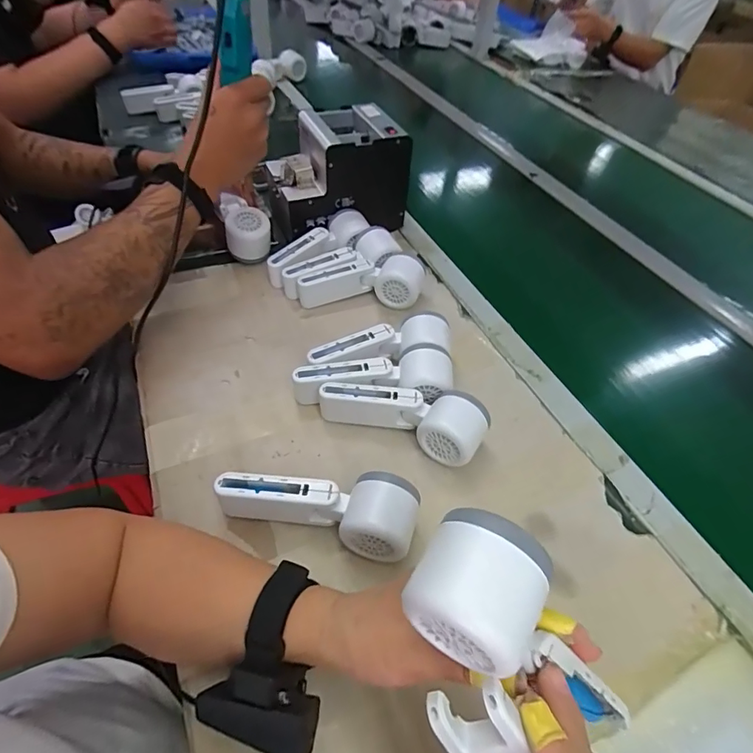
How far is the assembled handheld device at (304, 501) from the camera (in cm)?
38.3
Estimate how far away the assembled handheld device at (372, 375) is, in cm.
48.5
